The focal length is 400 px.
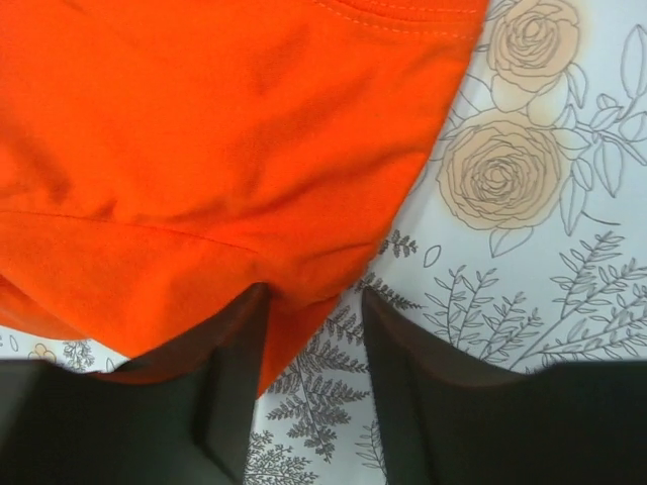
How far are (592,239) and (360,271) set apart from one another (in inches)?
3.08

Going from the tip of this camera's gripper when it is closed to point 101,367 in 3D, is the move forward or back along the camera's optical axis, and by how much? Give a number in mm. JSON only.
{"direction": "forward", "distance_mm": 41}

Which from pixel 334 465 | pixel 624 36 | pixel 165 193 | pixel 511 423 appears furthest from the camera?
pixel 334 465

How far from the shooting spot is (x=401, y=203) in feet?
0.46

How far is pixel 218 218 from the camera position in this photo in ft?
0.49

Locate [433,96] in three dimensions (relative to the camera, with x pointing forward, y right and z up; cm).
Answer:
(12.8, 3.8, 4.9)

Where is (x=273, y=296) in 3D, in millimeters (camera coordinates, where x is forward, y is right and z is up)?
(150, -16, -19)

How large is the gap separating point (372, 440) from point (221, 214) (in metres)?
0.11

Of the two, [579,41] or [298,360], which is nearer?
[579,41]

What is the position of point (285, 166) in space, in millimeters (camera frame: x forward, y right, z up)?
(141, -11, 28)

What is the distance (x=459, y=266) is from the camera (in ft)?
0.47

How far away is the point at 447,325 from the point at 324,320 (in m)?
0.05

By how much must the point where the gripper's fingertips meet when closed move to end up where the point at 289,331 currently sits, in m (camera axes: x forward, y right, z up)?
(0.006, -0.009, -0.016)

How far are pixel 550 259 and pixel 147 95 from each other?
0.16 metres

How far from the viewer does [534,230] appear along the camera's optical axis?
0.439ft

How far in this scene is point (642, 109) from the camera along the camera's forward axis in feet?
0.39

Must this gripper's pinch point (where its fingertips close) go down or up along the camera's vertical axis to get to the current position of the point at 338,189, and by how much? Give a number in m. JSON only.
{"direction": "up", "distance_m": 0.038}

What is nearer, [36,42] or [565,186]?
[565,186]

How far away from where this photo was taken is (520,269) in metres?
0.14

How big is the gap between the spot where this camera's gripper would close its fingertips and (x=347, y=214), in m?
0.03

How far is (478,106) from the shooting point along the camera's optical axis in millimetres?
129

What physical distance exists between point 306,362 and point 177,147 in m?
0.10

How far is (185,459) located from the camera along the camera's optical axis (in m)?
0.06

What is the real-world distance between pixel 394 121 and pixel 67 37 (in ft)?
0.42

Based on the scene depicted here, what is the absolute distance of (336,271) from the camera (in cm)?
14.5

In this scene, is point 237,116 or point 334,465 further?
point 334,465

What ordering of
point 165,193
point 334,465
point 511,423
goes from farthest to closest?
point 334,465 > point 165,193 > point 511,423
